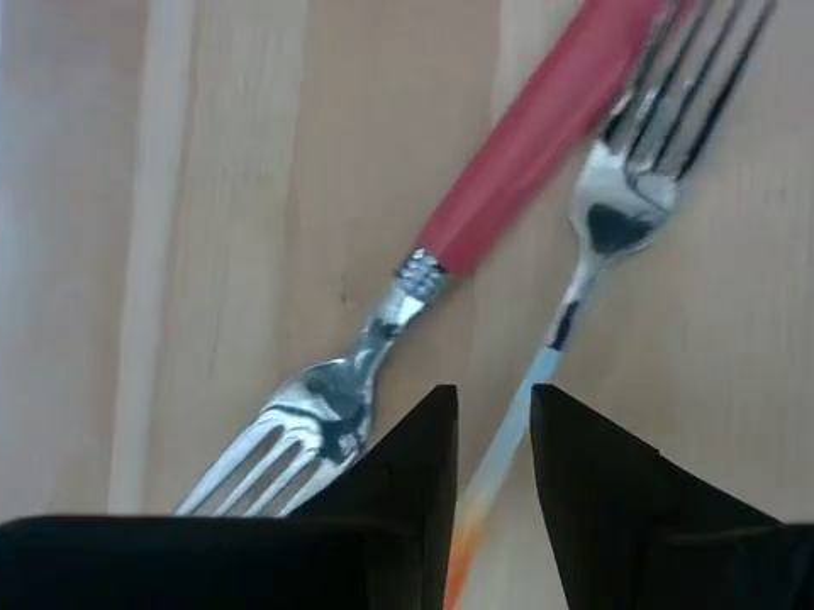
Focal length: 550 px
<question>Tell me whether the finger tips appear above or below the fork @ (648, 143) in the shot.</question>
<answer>below</answer>
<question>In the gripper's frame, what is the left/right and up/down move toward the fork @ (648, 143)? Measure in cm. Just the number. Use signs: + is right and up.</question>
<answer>(3.5, 4.9)</answer>
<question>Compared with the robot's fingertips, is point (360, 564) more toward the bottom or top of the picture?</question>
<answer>bottom</answer>
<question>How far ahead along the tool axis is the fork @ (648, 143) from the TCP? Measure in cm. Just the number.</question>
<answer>2.8</answer>
